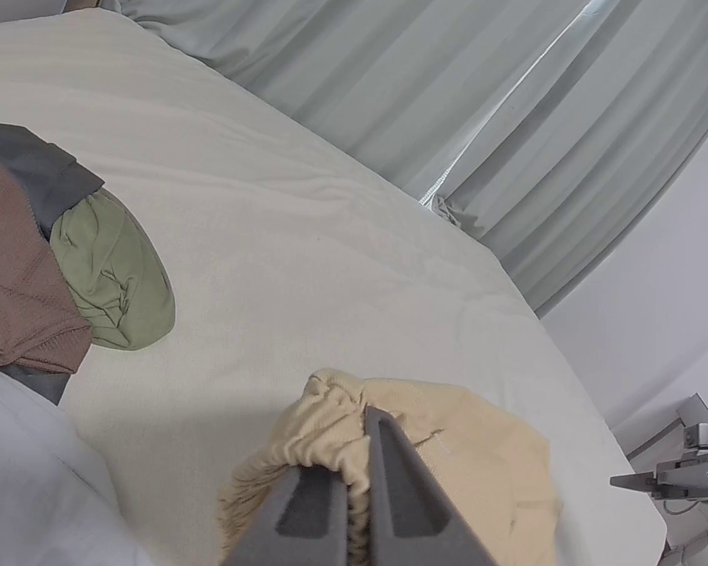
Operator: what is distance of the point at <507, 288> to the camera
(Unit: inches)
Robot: 51.4 in
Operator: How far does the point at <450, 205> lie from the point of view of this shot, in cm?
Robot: 143.6 cm
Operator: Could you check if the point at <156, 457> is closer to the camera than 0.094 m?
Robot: nope
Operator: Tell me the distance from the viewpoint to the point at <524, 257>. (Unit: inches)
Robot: 66.7 in
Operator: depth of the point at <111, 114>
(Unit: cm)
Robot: 37.3 cm
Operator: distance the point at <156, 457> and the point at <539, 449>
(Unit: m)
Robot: 0.386 m
